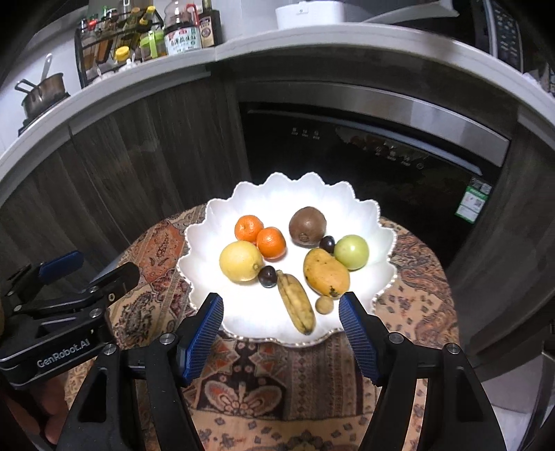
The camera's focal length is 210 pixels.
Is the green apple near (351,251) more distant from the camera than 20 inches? no
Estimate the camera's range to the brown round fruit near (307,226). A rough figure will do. 30 centimetres
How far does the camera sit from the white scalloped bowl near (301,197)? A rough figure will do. 37 centimetres
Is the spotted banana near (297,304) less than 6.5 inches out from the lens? no
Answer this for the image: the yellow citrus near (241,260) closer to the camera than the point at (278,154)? yes
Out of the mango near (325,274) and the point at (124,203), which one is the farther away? the point at (124,203)
